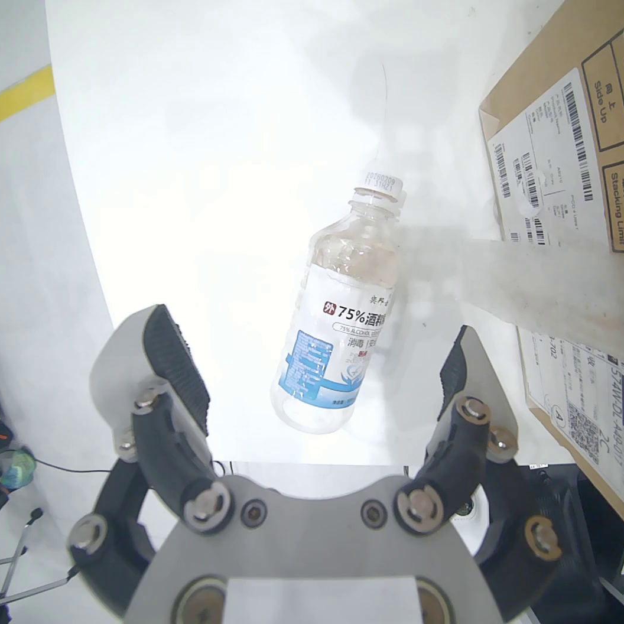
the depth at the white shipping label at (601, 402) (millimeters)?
Roughly 129 mm
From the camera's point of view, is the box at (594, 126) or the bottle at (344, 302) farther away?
The bottle
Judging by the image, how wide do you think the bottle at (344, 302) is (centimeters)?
Roughly 5.8 cm
